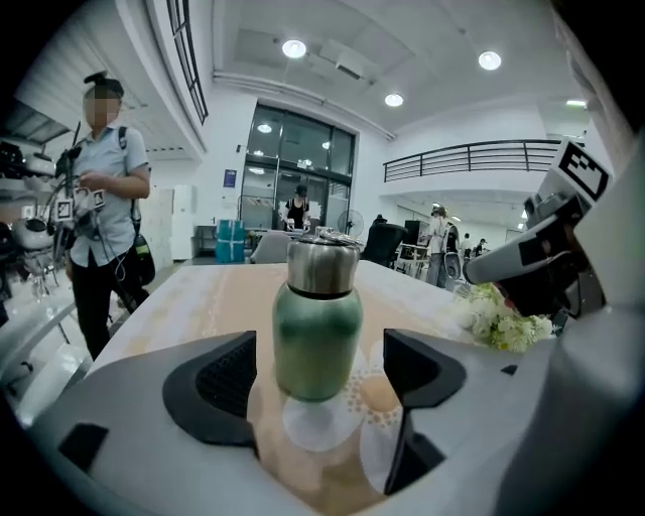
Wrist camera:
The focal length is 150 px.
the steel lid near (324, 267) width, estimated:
4.4 centimeters
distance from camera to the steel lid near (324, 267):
9.0 centimeters
